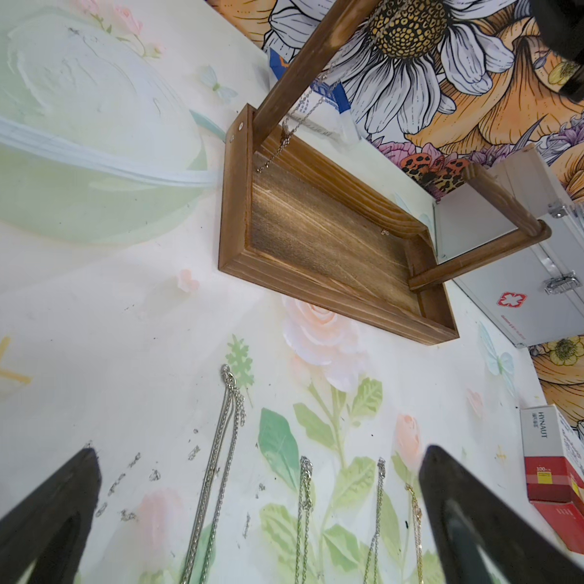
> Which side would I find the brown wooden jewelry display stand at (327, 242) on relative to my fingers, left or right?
right
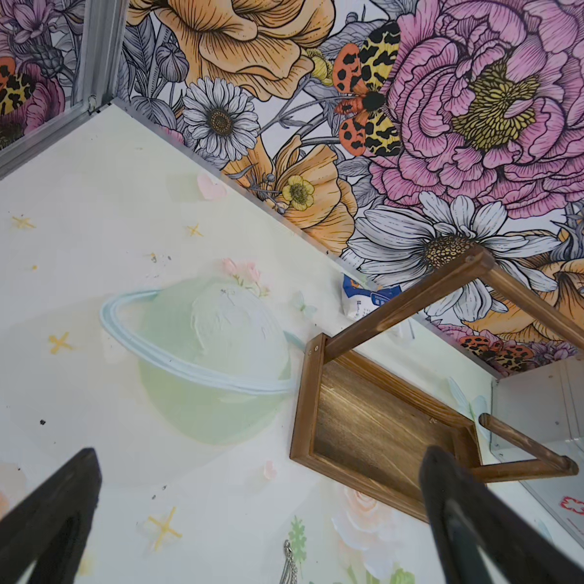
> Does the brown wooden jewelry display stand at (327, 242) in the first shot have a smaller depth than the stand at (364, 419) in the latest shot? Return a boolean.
true
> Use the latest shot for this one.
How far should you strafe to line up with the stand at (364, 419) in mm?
right 138 millimeters
